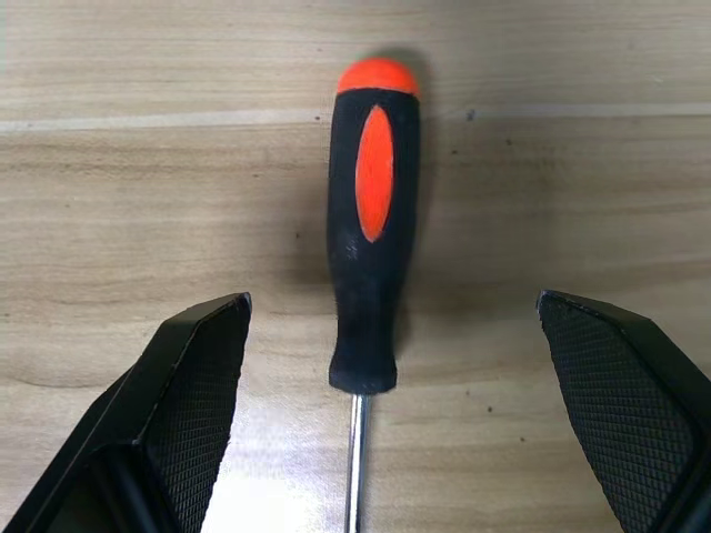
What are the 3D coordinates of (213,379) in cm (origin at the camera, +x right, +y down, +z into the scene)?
(-2.5, 2.0, 8.0)

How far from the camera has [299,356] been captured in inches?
5.29

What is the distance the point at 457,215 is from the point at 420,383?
5.4 cm

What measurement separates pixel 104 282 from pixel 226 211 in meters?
0.043

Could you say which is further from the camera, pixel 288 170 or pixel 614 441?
pixel 288 170

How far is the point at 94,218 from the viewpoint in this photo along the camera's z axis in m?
0.134

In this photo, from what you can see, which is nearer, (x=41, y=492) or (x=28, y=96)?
(x=41, y=492)

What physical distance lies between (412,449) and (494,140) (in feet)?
0.334

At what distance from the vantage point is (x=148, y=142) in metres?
0.135

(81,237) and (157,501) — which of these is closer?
(157,501)

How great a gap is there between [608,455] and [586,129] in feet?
0.355

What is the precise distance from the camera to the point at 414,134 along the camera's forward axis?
121 millimetres

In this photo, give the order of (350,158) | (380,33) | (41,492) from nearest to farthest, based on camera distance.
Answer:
(41,492), (350,158), (380,33)

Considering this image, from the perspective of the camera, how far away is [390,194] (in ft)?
0.382

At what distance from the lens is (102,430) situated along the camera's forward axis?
0.058 meters

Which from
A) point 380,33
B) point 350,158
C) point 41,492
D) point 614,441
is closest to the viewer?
point 41,492

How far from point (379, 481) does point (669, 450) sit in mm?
91

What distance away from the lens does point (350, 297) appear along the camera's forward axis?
0.389ft

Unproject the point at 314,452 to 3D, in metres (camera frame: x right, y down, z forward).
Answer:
(-0.012, 0.056, 0.133)

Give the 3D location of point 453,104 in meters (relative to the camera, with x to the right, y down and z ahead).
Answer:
(0.032, -0.053, 0.141)

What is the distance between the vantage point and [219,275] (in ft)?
0.441

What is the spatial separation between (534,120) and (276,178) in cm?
8.6

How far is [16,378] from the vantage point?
13.1cm
